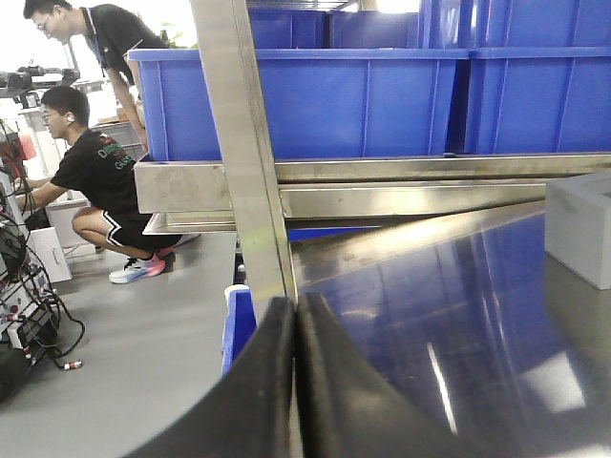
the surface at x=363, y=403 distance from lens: 72 mm
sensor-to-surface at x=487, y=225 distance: 597 mm
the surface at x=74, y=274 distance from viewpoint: 2591 mm
